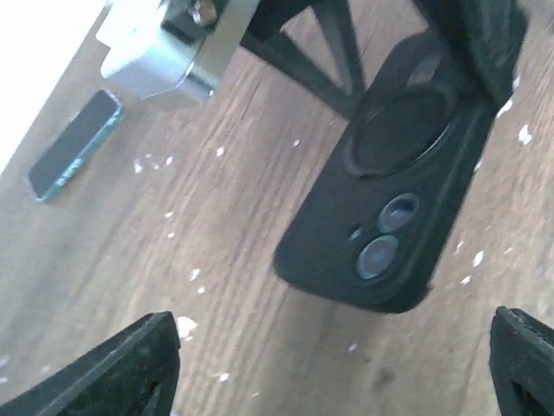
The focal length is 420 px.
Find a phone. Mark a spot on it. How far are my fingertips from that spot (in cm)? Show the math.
Where the fingertips would meet: pixel (334, 336), depth ≈ 9.5 cm
Phone: pixel (91, 126), depth ≈ 51.0 cm
Forward = object depth − fingertip depth = 51.0 − 9.5 = 41.5 cm
Right of the fingertips ≈ -29.3 cm
Down from the fingertips ≈ -10.2 cm
Total distance = √(forward² + right² + down²) = √(41.5² + (-29.3)² + (-10.2)²) = 51.8 cm
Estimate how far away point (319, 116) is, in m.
0.370
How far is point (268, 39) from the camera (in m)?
0.185
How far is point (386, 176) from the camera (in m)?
0.166
